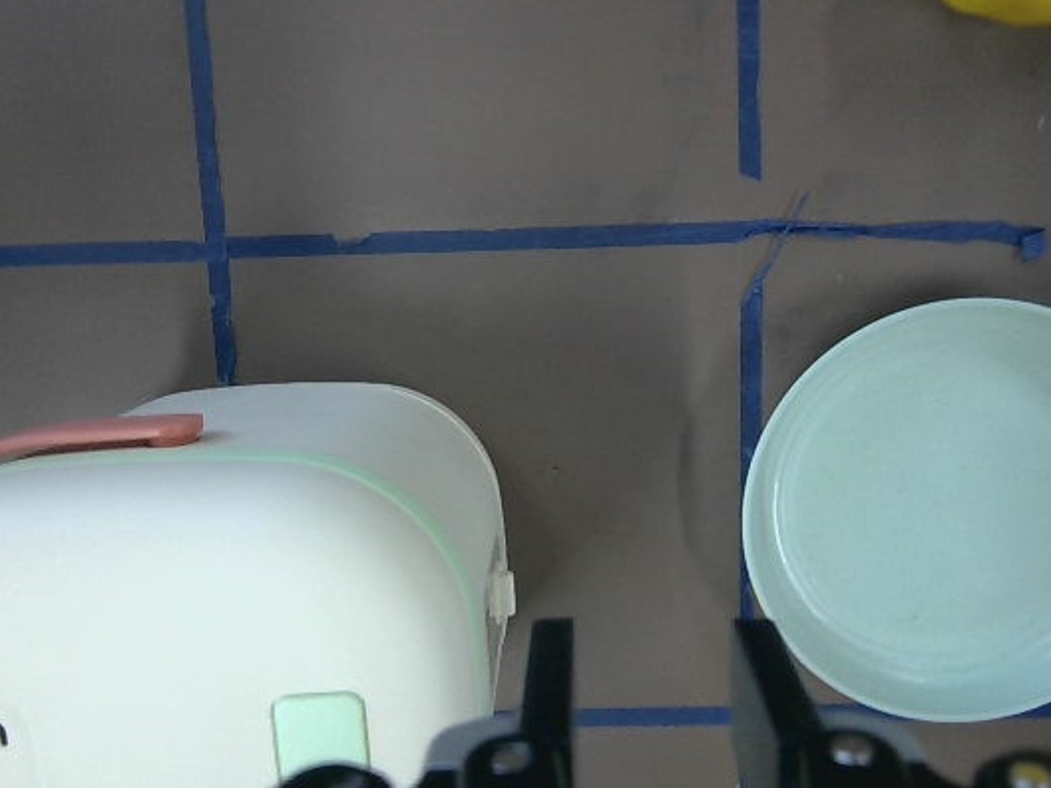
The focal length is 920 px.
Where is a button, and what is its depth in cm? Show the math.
Position in the image: (321, 729)
Opposite edges: (276, 738), (367, 729)
Size in the image = sqrt((367 - 276)^2 + (738 - 729)^2) = 91 px
Actual size: about 2.6 cm
Depth = focal length * actual size / size in the image = 920 * 2.6 / 91 = 26.3 cm
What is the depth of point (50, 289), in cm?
42.6
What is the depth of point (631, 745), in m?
0.455
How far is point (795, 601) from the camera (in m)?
0.425
